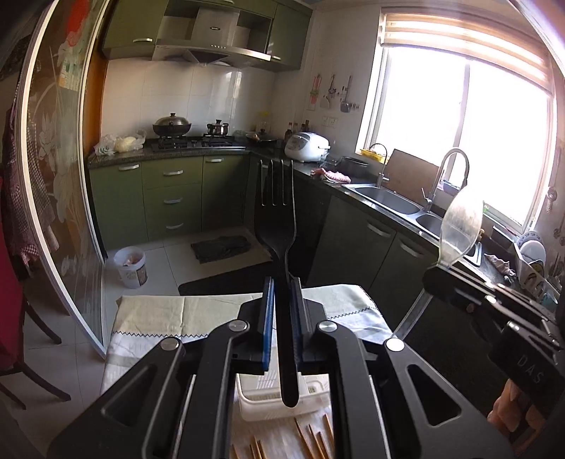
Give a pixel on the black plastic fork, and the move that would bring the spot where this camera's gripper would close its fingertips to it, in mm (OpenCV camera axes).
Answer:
(275, 212), offset (-3, -47, 3)

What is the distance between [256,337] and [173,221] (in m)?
1.713

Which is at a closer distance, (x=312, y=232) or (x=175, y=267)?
(x=312, y=232)

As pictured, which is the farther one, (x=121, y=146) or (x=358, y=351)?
(x=121, y=146)

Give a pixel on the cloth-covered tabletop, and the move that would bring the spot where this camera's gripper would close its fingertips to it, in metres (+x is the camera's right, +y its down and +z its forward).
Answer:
[170, 314], offset (-0.223, 0.133, 0.245)

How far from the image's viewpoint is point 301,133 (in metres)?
1.465

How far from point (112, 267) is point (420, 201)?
2164mm

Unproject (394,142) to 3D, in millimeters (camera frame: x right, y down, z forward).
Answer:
(836, -655, 1343)

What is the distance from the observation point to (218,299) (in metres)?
0.440

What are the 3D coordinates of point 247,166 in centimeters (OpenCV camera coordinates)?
(-26.8, -52.8, 169.6)

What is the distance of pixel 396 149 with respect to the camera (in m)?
1.267

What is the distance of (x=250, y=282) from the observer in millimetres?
1477

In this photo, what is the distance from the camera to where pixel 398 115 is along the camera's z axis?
1260 millimetres

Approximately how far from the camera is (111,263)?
4.252ft

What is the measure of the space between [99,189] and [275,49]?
1779 millimetres

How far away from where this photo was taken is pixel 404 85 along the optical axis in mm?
1134

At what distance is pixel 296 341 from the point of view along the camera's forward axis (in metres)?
0.073

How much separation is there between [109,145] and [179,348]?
1.754 meters

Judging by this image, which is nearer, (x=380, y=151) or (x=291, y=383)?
(x=291, y=383)
